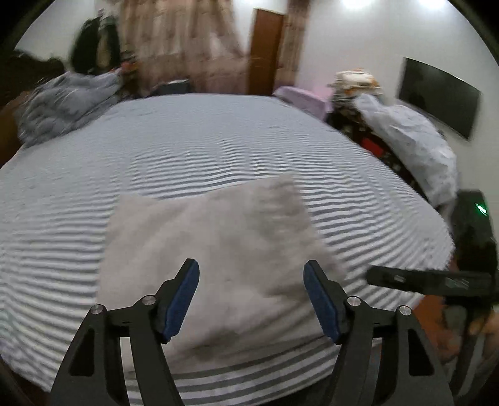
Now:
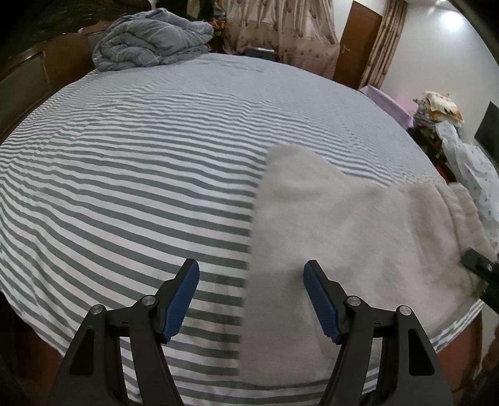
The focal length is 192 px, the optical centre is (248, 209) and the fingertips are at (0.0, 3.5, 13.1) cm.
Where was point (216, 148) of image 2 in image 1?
[99, 208]
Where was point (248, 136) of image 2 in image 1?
[122, 189]
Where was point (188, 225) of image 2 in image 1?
[80, 275]
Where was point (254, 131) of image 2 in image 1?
[127, 182]
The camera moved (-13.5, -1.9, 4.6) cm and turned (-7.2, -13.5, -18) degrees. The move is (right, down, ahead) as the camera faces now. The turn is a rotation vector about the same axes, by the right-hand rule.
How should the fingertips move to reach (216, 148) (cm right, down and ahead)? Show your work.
In image 1: (99, 208)
Lens distortion: too large to triangulate
Depth by eye ≈ 26.4 cm
Right of the camera ≈ -4.5 cm
Down from the camera ≈ -8.8 cm
Offset = (right, down, depth) - fingertips = (-4.5, -8.8, 26.4) - (0.0, 3.5, 13.1) = (-4.5, -12.3, 13.3) cm
Would the fingertips close on that exact spot? no
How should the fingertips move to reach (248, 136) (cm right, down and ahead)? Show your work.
In image 1: (122, 189)
Lens distortion: too large to triangulate
Depth by eye ≈ 30.0 cm
Right of the camera ≈ 0.0 cm
Down from the camera ≈ -12.2 cm
Offset = (right, down, depth) - fingertips = (0.0, -12.2, 30.0) - (0.0, 3.5, 13.1) = (0.0, -15.7, 16.9) cm
Would the fingertips close on that exact spot? no
